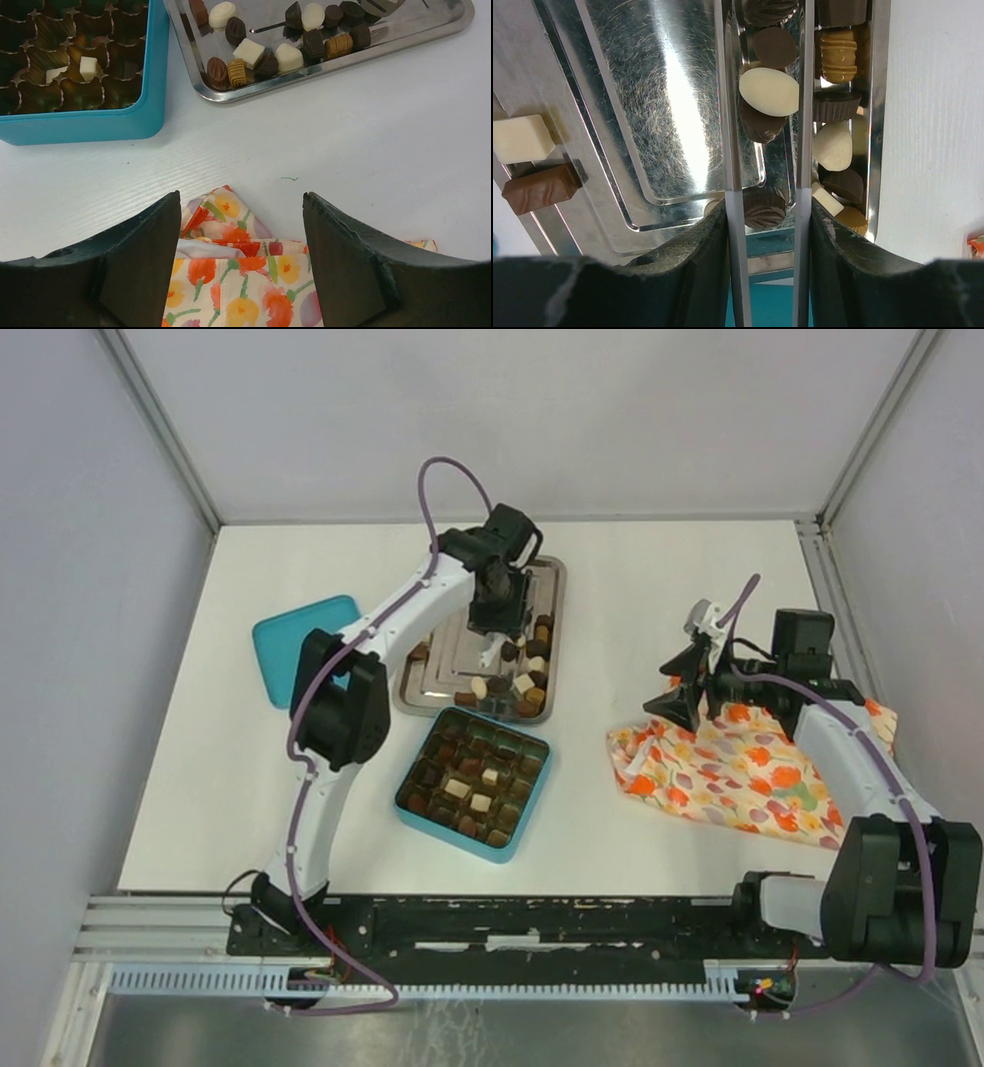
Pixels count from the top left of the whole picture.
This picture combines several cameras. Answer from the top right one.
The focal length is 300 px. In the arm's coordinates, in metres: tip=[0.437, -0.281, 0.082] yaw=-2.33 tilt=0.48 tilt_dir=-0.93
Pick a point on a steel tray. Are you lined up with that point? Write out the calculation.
Steel tray: pixel (650, 102)
Spot straight below the gripper: (761, 152)
Error right in the picture ~ -0.072 m
Error up in the picture ~ 0.038 m
Picture right, in the arm's axes = (cos(yaw), sin(yaw)) = (cos(-2.33), sin(-2.33)) = (-0.688, -0.725)
Picture up, in the arm's axes = (-sin(yaw), cos(yaw)) = (0.725, -0.688)
Move = error right * picture right + error up * picture up = -0.072 * (-0.688, -0.725) + 0.038 * (0.725, -0.688) = (0.077, 0.026) m
Target = tip + move = (0.437, -0.281) + (0.077, 0.026) = (0.514, -0.255) m
Distance to move = sqrt(0.077**2 + 0.026**2) = 0.081 m
Lined up (within 0.02 m)? 0.081 >= 0.02, so no
